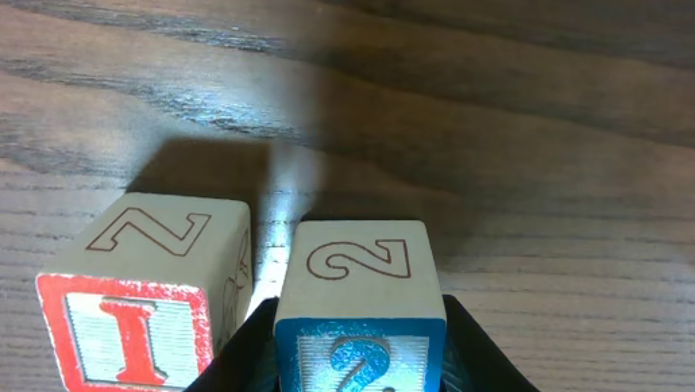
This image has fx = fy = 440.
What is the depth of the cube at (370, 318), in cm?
7.3
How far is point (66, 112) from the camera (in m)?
0.09
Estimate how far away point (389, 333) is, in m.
0.07
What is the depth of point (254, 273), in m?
0.11
